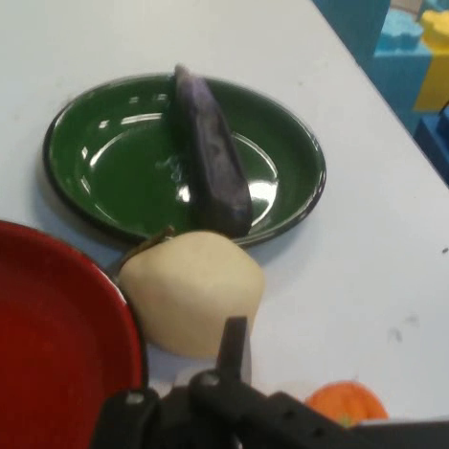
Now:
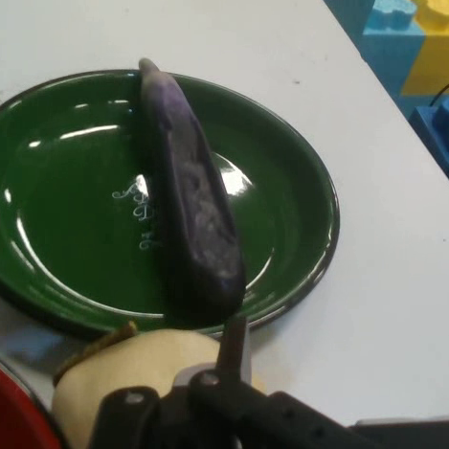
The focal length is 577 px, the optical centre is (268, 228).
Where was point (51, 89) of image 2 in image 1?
[111, 86]
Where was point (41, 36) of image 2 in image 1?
[100, 53]
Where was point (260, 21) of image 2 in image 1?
[273, 38]
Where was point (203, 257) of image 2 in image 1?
[221, 195]
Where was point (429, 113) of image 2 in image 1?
[434, 122]
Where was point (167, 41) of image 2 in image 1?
[197, 55]
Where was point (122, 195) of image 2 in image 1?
[162, 164]
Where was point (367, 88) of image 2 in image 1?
[359, 88]
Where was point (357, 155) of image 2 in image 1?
[348, 137]
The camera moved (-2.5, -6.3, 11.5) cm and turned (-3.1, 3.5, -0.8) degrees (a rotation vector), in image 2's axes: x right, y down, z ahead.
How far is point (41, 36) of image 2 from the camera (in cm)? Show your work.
Match in image 1: (100, 53)
Lens distortion: small
With the camera's turn undone = (100, 53) rotated by (3.1, -3.5, 0.8) degrees = (60, 12)
Disparity in y = 12 - 36 = -24 px
Pixels from centre = 12 - 228 = -216 px
Depth = (focal length * move down - pixels from centre * move ahead) / disparity = (577 * (-6.3) - (-216) * 11.5) / (-24) = (-3635.1 - (-2484)) / (-24) = -1151.1 / (-24) = 48.0 cm
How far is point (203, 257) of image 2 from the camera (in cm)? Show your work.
Match in image 1: (221, 195)
Lens distortion: small
With the camera's turn undone = (221, 195) rotated by (3.1, -3.5, 0.8) degrees = (186, 162)
Disparity in y = 162 - 257 = -95 px
Pixels from centre = 162 - 228 = -66 px
Depth = (focal length * move down - pixels from centre * move ahead) / disparity = (577 * (-6.3) - (-66) * 11.5) / (-95) = (-3635.1 - (-759)) / (-95) = -2876.1 / (-95) = 30.3 cm
